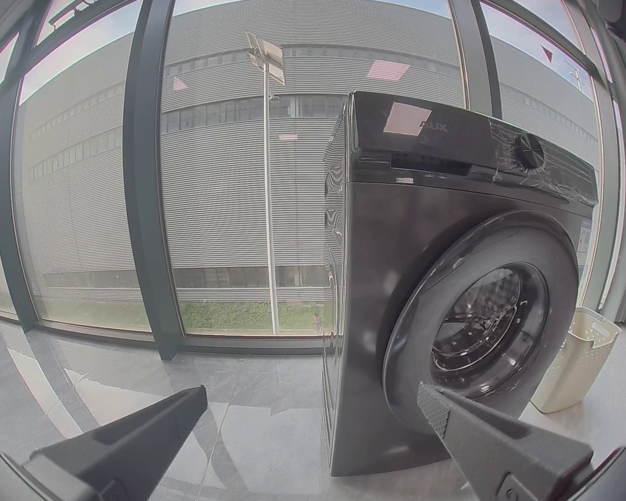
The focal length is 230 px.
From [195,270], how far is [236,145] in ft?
1.898

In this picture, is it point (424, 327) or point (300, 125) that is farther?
point (300, 125)

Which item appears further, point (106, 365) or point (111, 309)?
point (111, 309)

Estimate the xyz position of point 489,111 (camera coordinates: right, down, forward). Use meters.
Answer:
(0.733, -0.599, 0.728)

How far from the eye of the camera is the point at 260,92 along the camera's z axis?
2.675 feet

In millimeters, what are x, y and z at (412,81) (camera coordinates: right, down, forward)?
(428, -737, 820)

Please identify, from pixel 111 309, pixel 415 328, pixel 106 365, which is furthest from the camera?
pixel 111 309

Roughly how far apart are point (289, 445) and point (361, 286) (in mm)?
595

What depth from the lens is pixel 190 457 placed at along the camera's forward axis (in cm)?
44.9

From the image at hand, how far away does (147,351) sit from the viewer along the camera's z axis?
36.93 inches

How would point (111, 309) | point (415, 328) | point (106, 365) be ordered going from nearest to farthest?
point (415, 328), point (106, 365), point (111, 309)

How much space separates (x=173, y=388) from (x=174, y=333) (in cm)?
28.9

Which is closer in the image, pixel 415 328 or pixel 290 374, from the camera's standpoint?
pixel 415 328

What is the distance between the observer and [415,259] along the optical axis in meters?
0.300

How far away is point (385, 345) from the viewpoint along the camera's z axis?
32.8cm

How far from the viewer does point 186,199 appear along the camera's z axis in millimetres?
898

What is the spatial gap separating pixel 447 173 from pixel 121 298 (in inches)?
56.02

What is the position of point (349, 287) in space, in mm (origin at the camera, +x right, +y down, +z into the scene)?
(51, 50, 308)

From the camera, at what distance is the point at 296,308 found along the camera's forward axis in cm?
101.1

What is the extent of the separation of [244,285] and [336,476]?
0.801 metres

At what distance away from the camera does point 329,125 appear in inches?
33.75

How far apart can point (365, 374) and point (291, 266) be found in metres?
0.672

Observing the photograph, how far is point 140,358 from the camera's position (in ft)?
2.854
